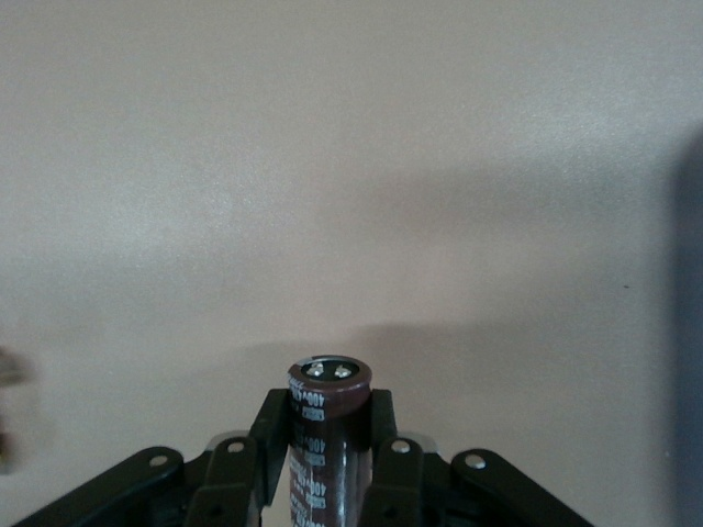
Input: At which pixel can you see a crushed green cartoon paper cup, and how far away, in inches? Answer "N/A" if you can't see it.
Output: N/A
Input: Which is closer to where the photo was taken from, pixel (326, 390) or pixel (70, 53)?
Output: Pixel (326, 390) sits closer.
